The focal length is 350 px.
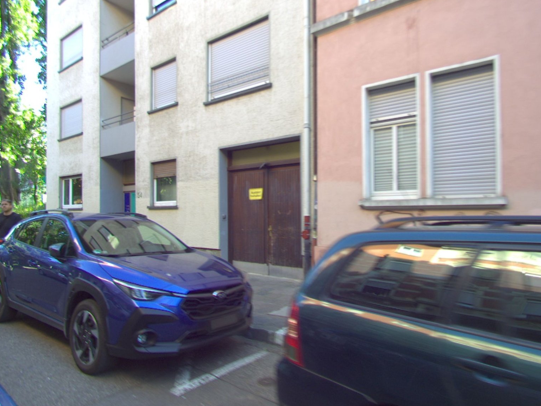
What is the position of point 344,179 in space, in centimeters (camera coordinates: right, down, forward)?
(132, -40, 633)

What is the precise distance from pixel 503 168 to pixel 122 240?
5.64 m

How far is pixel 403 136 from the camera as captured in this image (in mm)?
5996

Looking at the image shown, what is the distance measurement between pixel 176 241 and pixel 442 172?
4103 millimetres

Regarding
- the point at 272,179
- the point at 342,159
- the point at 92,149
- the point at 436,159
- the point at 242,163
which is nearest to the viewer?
the point at 436,159

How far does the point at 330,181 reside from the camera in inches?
258

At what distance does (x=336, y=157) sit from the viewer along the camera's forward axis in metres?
6.46

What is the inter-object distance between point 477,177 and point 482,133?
2.03ft

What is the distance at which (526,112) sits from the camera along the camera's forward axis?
476 cm

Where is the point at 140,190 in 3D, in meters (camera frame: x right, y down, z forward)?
(-3.96, -0.38, 10.67)

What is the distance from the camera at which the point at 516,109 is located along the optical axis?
482 centimetres

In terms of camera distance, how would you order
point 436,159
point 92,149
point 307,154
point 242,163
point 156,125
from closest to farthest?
point 436,159
point 307,154
point 242,163
point 156,125
point 92,149

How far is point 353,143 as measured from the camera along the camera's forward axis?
6.25 m

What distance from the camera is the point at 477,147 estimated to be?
524 cm

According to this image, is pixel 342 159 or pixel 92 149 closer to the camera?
pixel 342 159

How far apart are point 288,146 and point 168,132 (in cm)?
393

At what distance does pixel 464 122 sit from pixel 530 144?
890 millimetres

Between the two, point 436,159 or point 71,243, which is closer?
point 71,243

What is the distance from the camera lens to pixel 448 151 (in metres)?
5.46

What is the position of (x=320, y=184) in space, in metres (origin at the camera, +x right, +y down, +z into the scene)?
(0.93, -0.34, 6.63)

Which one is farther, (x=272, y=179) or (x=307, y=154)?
(x=272, y=179)

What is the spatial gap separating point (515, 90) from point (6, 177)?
26353 mm

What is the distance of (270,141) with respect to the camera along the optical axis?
26.2ft
